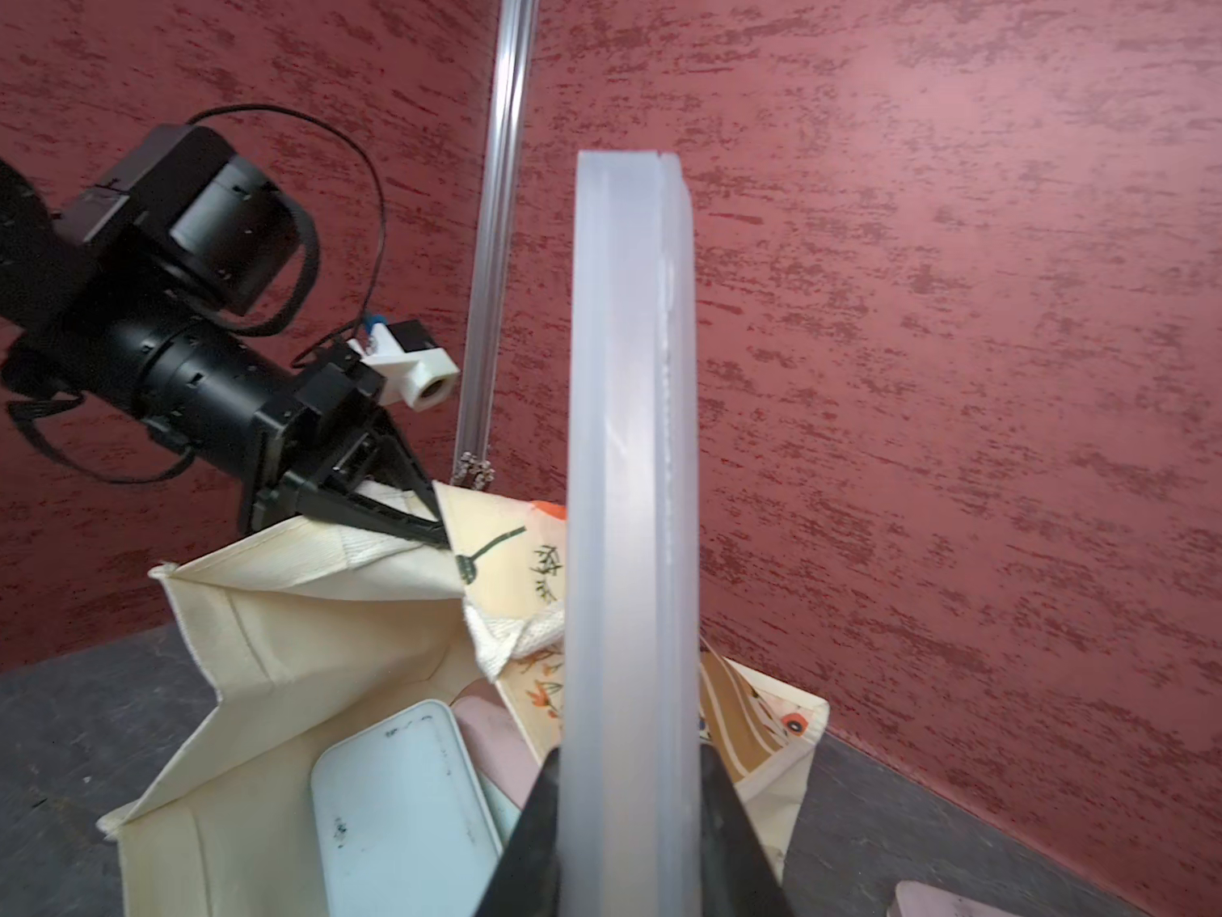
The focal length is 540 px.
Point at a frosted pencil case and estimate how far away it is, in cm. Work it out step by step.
Position in the image: (630, 422)
Edges: (567, 560), (698, 560)
Size in the image = 698 − 567 = 131 px
True size ≈ 1.8 cm
Distance = focal length × true size ÷ size in the image = 540 × 1.8 ÷ 131 = 7.4 cm
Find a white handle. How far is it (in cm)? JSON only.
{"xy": [525, 632], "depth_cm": 22.2}
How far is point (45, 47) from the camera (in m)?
0.41
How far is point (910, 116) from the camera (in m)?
0.48
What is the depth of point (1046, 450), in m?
0.46
